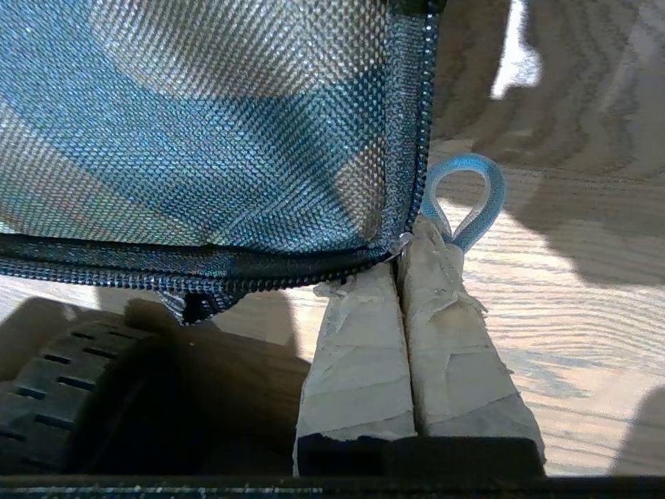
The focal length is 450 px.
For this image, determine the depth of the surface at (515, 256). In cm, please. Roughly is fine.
Maybe 28 centimetres.

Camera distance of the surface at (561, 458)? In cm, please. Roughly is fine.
Its depth is about 37 centimetres.

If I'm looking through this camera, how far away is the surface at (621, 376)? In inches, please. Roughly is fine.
It's roughly 12 inches from the lens.

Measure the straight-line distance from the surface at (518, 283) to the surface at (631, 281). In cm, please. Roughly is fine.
Somewhere around 7 centimetres.

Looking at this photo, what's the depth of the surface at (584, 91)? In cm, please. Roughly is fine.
Approximately 22 centimetres.

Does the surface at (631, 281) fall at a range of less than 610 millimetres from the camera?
Yes.

